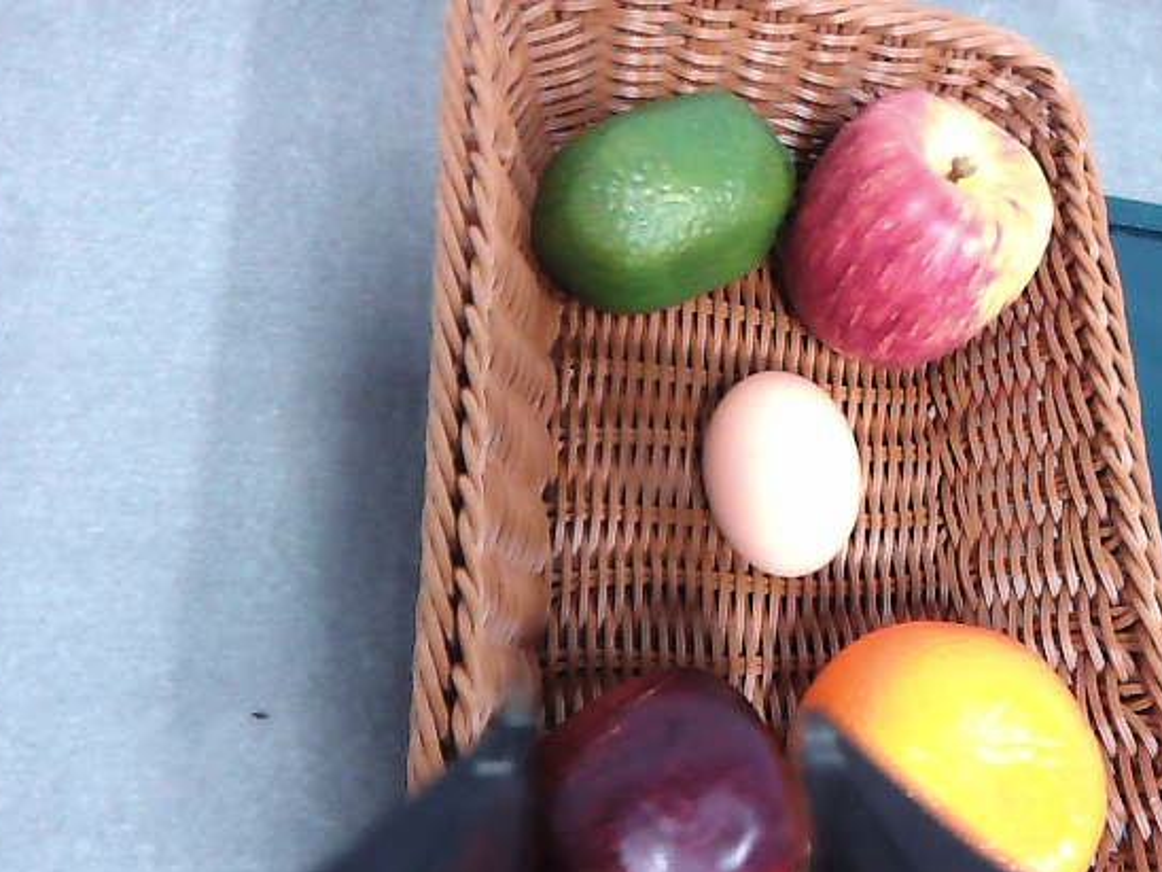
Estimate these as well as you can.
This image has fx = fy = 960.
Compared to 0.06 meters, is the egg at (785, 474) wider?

No.

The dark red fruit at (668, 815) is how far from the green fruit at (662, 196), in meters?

About 0.15 meters.

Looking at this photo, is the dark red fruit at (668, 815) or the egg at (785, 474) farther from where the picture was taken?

The egg.

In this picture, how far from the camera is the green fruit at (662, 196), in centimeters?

About 25 centimeters.

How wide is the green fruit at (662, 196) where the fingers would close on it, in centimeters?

About 5 centimeters.

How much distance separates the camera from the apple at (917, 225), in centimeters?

About 26 centimeters.

